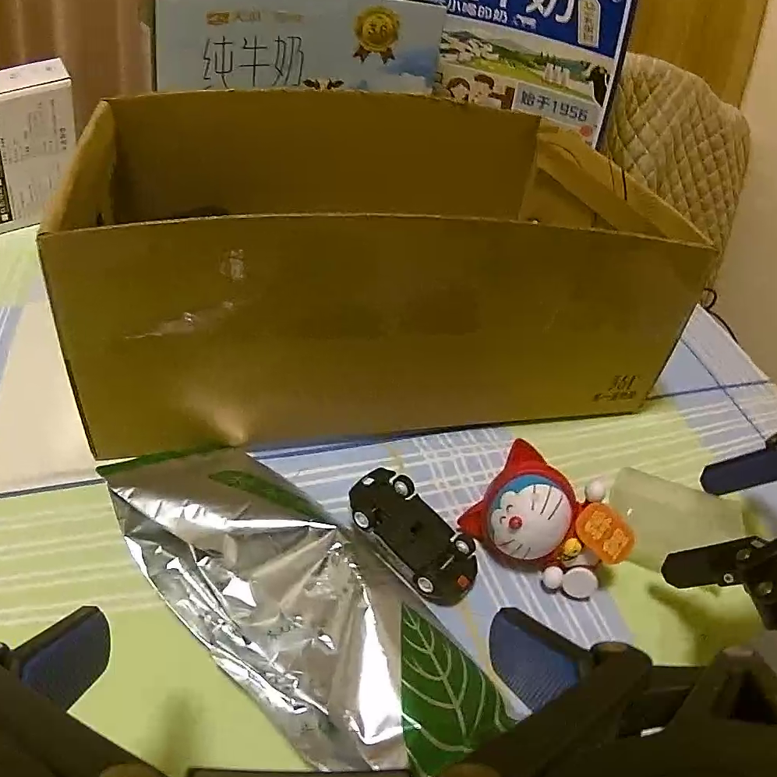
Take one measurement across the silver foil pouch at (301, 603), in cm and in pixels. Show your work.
True size ≈ 7.0 cm
Opposite edges: (226, 673), (366, 544)
Size in pixels = √((366 − 226)² + (673 − 544)²) = 190 px
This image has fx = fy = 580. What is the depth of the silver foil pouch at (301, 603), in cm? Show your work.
Depth = focal length × true size / size in pixels = 580 × 7.0 / 190 = 21.4 cm
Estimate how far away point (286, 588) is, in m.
0.206
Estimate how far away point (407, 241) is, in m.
0.213
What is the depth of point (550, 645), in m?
0.106
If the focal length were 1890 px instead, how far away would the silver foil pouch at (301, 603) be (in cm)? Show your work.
Depth = focal length × true size / size in pixels = 1890 × 7.0 / 190 = 69.6 cm
